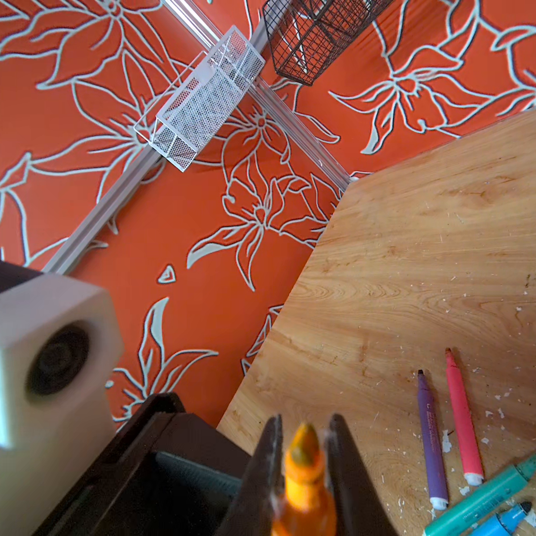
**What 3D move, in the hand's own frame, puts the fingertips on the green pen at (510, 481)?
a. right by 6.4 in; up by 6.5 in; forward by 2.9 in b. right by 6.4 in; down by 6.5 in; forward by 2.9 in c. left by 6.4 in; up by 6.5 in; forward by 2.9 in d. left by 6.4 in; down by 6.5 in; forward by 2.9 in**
b. right by 6.4 in; down by 6.5 in; forward by 2.9 in

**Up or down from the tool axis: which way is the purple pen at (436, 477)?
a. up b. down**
b. down

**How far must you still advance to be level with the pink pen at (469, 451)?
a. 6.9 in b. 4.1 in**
b. 4.1 in

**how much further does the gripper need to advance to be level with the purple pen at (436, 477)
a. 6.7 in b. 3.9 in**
b. 3.9 in

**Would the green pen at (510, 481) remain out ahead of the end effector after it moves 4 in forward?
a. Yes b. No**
b. No

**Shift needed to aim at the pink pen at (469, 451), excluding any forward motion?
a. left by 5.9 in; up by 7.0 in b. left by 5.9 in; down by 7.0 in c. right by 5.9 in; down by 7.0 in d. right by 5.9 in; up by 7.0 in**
c. right by 5.9 in; down by 7.0 in

